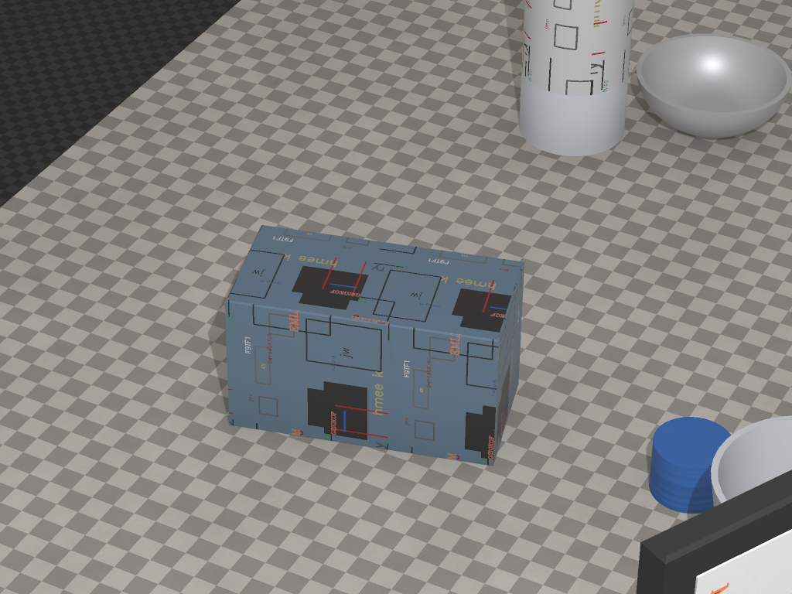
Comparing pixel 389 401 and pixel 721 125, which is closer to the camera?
pixel 389 401

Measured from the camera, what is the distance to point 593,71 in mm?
1394

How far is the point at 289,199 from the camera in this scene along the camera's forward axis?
1.389 m

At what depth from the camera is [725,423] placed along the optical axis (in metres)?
1.239

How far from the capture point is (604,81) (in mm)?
1401

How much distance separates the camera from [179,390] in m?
1.256

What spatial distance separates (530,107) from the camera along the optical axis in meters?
1.423

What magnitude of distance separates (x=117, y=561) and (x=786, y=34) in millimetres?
594

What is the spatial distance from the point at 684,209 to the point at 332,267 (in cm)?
25.9

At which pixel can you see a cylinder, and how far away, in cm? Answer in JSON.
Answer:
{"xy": [684, 463], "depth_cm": 117.2}

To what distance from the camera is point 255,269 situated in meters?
1.209

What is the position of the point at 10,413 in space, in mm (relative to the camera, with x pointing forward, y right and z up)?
(1240, -188, -57)

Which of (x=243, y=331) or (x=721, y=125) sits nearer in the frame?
(x=243, y=331)

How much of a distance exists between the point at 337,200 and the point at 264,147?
67mm

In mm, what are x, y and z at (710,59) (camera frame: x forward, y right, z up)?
(1479, 183, 138)

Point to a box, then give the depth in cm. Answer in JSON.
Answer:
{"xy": [374, 343], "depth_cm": 118.3}

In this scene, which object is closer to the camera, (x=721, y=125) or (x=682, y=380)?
(x=682, y=380)

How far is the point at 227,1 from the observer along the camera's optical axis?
2.779m

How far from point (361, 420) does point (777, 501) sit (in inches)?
27.06
